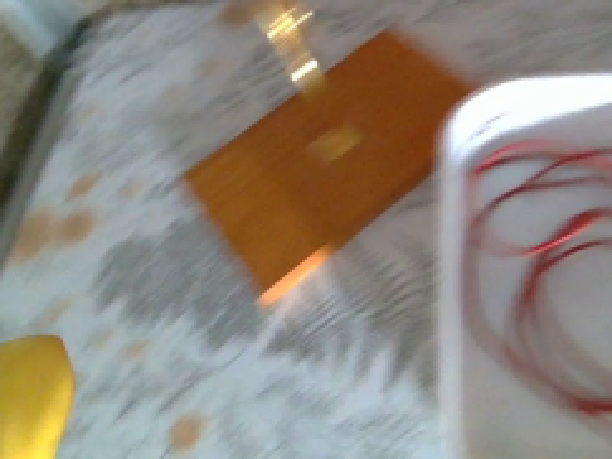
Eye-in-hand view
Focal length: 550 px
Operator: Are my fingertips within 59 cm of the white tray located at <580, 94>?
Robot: Yep.
